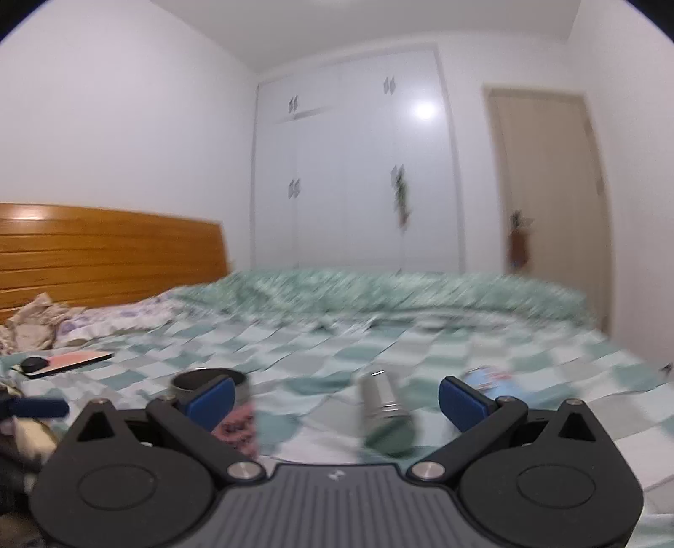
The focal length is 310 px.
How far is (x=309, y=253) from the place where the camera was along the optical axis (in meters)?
2.411

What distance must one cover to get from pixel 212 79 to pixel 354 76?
1166mm

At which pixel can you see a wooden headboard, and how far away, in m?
(105, 256), 1.217 m

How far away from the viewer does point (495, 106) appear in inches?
69.77

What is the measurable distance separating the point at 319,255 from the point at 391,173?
82.8cm

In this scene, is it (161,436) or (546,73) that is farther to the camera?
(546,73)

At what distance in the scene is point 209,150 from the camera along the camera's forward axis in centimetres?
200.9

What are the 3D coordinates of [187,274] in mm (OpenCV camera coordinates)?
(-934, -185, 1780)

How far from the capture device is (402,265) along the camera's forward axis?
2168 millimetres

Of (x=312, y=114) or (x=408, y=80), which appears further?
(x=312, y=114)

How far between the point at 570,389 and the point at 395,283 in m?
0.785

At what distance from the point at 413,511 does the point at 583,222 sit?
244.0cm

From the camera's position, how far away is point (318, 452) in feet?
1.042

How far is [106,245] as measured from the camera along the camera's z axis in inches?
48.15

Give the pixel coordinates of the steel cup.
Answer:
(385,415)

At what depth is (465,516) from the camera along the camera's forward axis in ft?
0.144

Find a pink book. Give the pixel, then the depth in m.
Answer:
(71,359), 0.583 m

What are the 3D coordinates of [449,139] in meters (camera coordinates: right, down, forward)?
(0.803, -1.190, 1.941)

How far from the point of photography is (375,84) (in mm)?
2063

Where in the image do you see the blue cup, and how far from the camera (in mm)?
[490, 379], 324 mm

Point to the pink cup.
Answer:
[232,412]

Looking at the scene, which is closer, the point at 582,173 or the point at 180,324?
the point at 180,324
